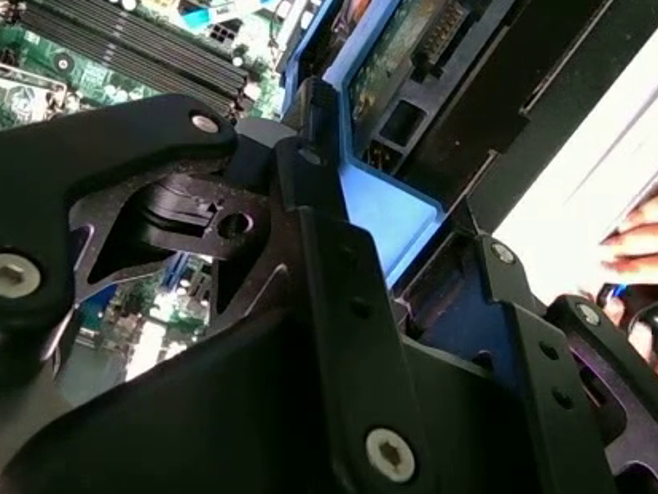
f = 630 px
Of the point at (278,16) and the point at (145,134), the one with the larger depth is the point at (278,16).
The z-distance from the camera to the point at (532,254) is 462 millimeters.
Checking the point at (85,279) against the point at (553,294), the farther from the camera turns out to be the point at (553,294).
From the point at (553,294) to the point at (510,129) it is 379 millimeters.
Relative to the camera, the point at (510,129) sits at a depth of 133 millimeters.
